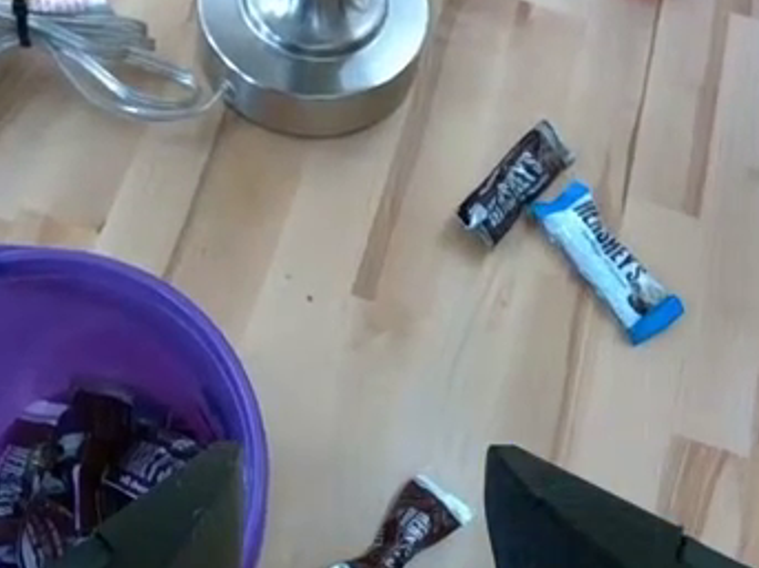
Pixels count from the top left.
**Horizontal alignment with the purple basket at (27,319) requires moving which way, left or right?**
left

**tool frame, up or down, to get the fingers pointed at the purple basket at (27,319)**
down

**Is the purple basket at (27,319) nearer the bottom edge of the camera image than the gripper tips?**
no

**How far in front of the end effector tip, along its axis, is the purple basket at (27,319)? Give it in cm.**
16.3

